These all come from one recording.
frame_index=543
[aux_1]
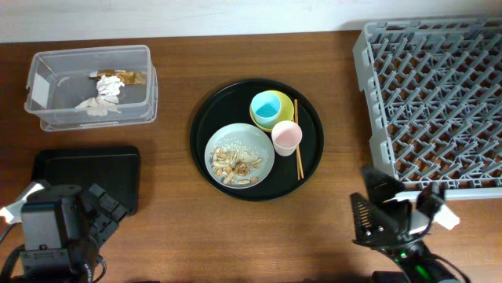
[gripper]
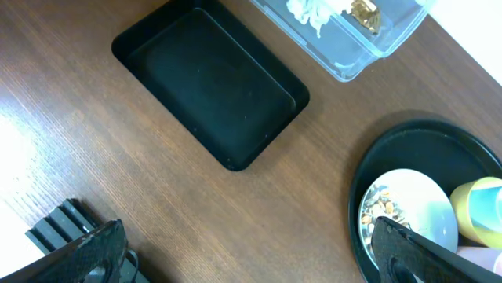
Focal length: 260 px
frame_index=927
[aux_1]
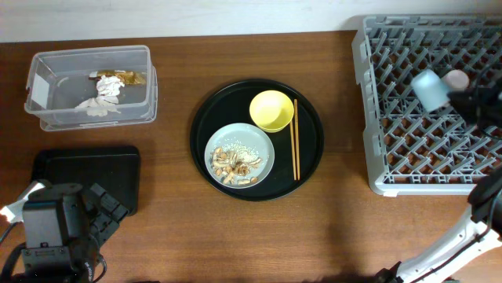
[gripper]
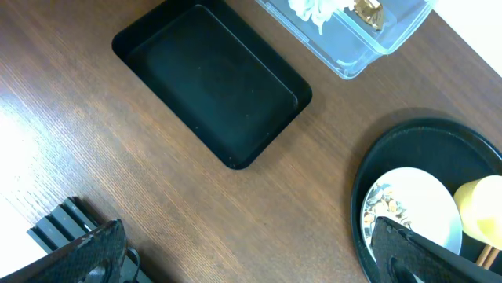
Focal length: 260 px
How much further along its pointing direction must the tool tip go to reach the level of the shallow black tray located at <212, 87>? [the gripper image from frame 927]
13 in
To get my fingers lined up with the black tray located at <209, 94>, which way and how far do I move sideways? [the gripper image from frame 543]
left: 3 in
